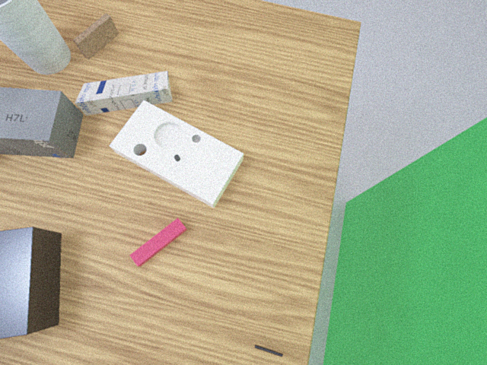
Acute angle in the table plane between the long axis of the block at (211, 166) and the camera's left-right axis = 29°
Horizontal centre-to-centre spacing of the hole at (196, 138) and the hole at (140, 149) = 6.6 cm
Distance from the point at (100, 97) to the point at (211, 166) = 15.8 cm
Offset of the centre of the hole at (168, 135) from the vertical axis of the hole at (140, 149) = 3.7 cm
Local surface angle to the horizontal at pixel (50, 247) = 90°
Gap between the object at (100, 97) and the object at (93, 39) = 3.5 cm
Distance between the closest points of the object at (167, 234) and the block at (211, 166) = 3.1 cm
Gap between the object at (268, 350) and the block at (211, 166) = 15.3 cm
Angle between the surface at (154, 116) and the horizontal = 0°
